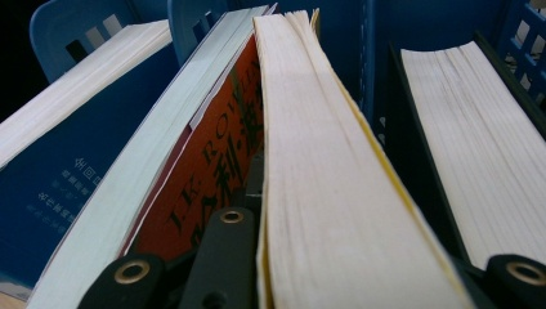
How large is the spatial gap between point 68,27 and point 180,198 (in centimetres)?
15.0

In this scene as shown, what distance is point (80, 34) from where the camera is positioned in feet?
0.548

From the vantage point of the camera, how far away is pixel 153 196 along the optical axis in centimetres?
7.4

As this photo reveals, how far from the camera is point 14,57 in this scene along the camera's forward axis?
1200mm

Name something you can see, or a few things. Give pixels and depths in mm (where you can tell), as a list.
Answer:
- orange-covered book [213,168]
- black-covered book [477,140]: 106 mm

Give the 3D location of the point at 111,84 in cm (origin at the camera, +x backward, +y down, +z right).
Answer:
(-13.0, -3.3, -7.5)

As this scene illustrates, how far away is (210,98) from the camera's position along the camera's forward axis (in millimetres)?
100

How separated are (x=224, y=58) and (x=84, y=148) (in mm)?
74

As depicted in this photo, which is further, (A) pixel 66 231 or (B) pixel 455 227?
(A) pixel 66 231

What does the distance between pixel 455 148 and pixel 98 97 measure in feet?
0.497

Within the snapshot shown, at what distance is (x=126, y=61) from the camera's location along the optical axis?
0.149 m

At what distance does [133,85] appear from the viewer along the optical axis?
14.1cm

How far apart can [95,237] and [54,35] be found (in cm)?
14.6

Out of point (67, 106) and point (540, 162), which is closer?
point (540, 162)

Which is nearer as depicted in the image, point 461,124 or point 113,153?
point 461,124

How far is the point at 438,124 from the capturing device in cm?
11.6

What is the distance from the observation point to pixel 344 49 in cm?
19.8

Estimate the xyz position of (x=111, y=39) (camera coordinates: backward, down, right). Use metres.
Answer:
(-0.185, -0.077, -0.107)
